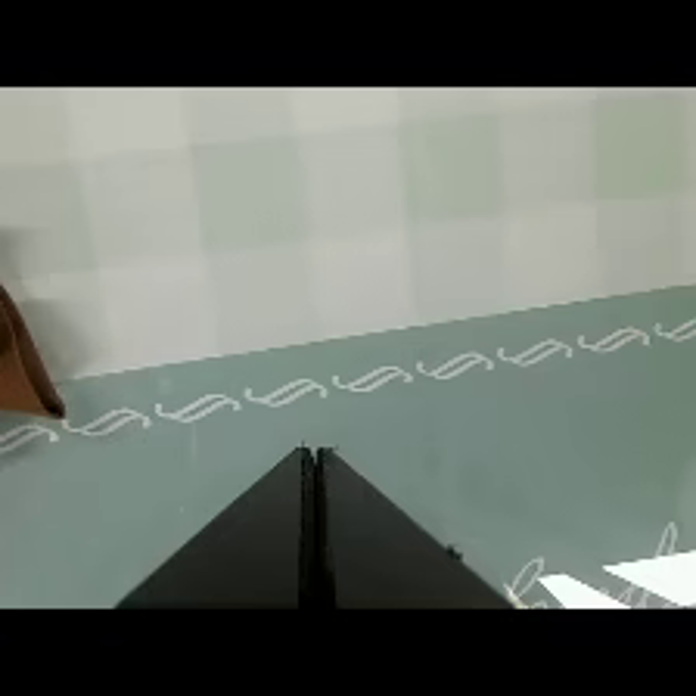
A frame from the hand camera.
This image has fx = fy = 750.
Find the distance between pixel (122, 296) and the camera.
27.3 centimetres
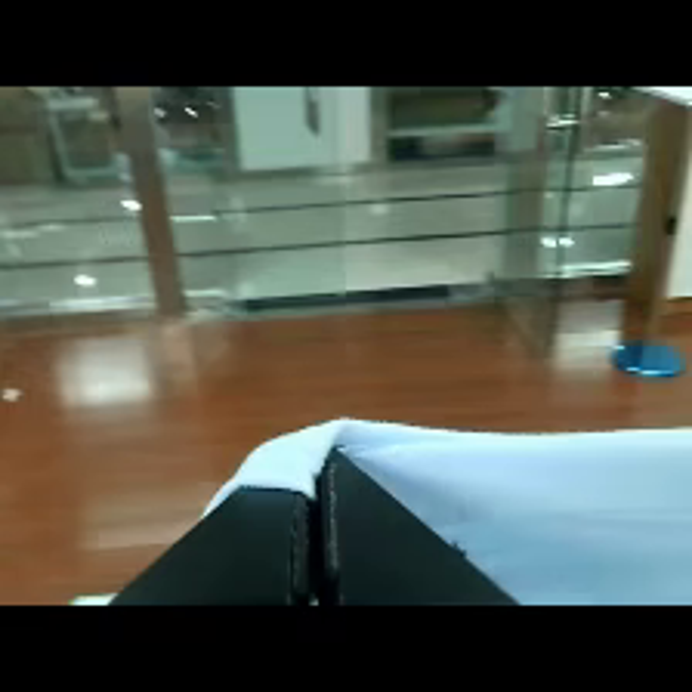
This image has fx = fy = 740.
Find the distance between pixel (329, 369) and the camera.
135.2 centimetres
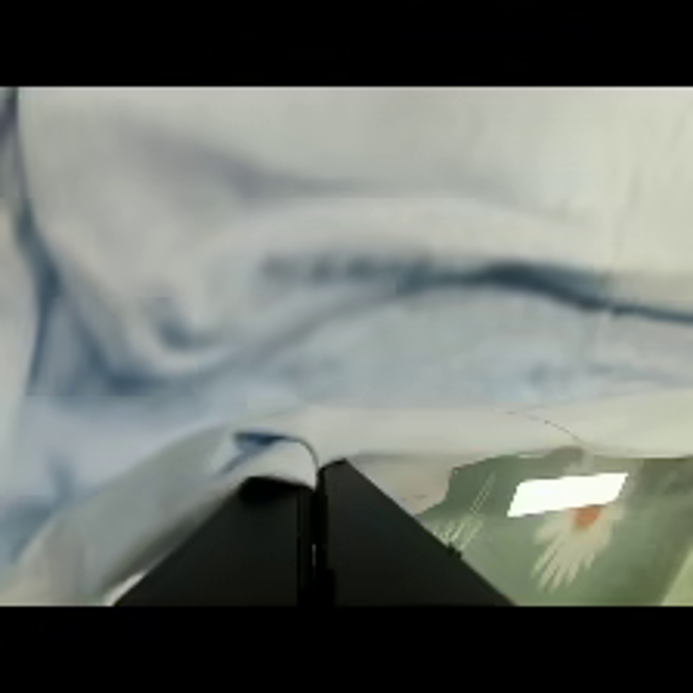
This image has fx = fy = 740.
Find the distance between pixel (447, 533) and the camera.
39.0 centimetres
